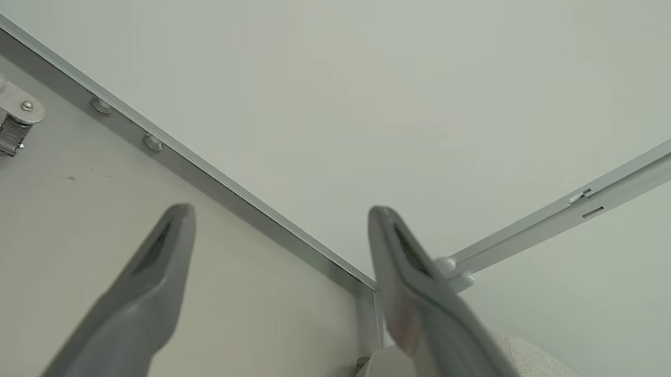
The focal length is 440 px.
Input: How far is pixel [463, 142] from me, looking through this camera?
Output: about 0.695 m
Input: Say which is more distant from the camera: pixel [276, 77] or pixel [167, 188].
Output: pixel [167, 188]
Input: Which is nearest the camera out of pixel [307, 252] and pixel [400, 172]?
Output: pixel [400, 172]
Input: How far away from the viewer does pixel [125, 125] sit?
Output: about 0.716 m
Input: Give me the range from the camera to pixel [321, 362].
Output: about 0.775 m
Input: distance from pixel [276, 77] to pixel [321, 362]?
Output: about 0.499 m
